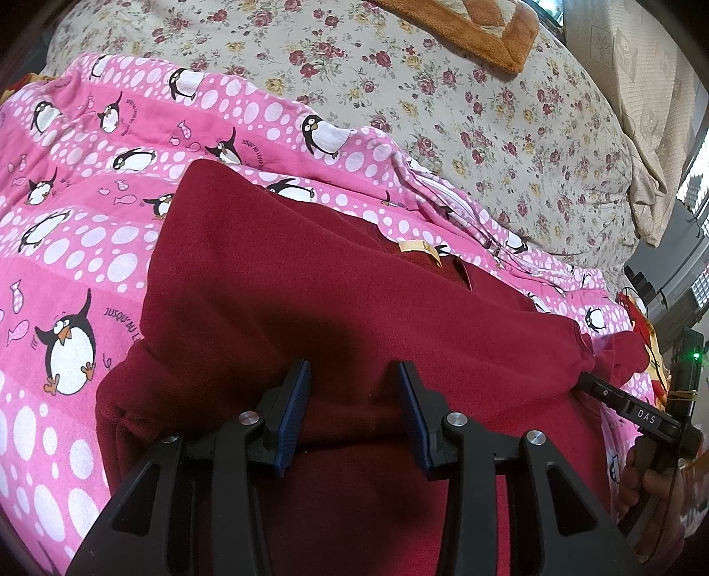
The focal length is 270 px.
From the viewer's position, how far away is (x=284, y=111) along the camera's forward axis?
22.7 centimetres

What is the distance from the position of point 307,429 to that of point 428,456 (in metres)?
0.051

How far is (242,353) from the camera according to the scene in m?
0.097

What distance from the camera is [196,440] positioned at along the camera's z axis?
0.221 feet

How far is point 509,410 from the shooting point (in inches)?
5.71

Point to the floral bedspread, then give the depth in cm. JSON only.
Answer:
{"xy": [442, 98], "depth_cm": 29.6}

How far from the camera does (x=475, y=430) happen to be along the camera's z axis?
0.070 metres

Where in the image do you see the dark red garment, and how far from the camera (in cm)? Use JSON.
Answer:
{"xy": [337, 309], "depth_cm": 12.7}

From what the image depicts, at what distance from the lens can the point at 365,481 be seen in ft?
0.296

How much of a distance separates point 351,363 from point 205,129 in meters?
0.288

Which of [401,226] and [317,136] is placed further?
[401,226]

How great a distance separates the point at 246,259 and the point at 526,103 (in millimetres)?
494

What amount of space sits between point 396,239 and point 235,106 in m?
0.233

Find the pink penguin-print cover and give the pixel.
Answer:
[80, 230]

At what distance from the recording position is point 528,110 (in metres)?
0.311

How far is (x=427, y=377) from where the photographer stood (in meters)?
0.127

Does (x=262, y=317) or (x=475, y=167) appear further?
(x=475, y=167)

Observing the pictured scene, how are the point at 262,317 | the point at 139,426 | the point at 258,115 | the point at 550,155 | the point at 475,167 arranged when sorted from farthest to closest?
1. the point at 550,155
2. the point at 475,167
3. the point at 258,115
4. the point at 262,317
5. the point at 139,426

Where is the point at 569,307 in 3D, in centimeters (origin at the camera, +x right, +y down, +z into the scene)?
(37.9, 1.8, 37.1)

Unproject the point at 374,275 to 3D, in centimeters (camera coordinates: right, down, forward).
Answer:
(1.1, -1.3, 15.5)
